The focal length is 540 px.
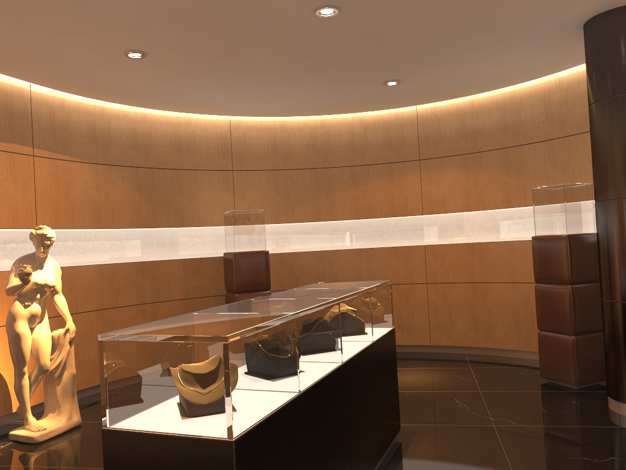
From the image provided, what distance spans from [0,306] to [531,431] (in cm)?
478

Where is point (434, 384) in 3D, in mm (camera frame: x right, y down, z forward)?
(1281, 1570, 5693)

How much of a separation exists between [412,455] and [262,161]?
4646 mm

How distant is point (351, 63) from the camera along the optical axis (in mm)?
5377

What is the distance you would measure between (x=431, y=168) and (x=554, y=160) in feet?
5.12

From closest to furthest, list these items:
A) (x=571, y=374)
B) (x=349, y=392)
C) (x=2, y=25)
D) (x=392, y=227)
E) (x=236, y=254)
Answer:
1. (x=349, y=392)
2. (x=2, y=25)
3. (x=571, y=374)
4. (x=236, y=254)
5. (x=392, y=227)

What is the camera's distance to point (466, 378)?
5.87 m

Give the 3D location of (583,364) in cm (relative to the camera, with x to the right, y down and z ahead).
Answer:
(261, 125, 522)

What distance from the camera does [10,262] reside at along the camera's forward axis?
206 inches

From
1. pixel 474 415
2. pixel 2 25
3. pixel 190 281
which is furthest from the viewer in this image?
pixel 190 281

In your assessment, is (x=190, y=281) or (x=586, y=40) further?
(x=190, y=281)

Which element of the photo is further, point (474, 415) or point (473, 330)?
point (473, 330)

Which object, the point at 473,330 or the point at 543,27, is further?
the point at 473,330

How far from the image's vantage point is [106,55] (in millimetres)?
4803

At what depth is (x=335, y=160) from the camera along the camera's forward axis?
24.8 feet

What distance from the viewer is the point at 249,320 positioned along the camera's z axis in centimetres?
235

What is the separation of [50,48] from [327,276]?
4.39 meters

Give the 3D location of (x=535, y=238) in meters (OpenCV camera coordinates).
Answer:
(2.29, 0.03, 5.58)

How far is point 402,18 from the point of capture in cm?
436

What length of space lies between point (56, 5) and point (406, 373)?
4936 millimetres

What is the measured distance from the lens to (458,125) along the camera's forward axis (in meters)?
7.07

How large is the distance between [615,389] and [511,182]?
2888 mm

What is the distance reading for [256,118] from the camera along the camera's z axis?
7.46 meters
